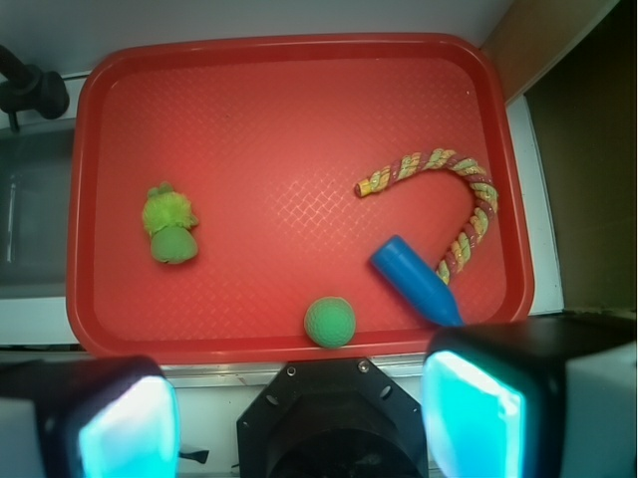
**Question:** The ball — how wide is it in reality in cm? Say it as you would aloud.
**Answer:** four centimetres

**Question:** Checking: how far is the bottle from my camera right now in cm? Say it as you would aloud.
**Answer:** twenty-six centimetres

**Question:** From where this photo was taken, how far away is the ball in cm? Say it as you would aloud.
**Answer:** twenty-five centimetres

